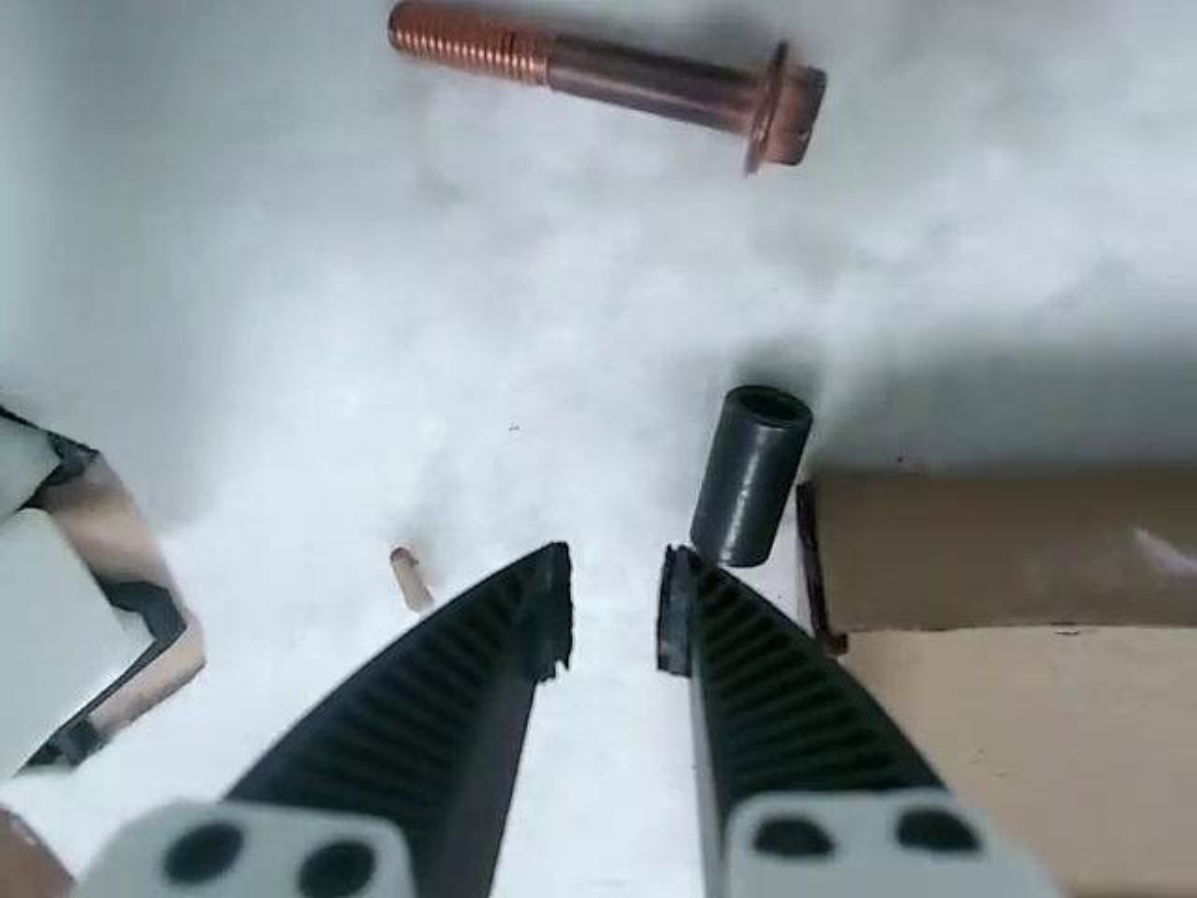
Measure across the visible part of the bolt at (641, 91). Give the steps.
Real size: about 6.1 cm
Opposite edges: (451, 68), (819, 114)
Apparent size = sqrt((819 - 451)^2 + (114 - 68)^2) = 371 px
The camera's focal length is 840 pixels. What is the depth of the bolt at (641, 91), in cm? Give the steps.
Depth = focal length * real size / apparent size = 840 * 6.1 / 371 = 13.8 cm
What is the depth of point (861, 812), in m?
0.07
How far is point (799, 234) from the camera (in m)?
0.15
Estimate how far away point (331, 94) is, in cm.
15.0
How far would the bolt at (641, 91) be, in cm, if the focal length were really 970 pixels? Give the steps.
Depth = focal length * real size / apparent size = 970 * 6.1 / 371 = 15.9 cm
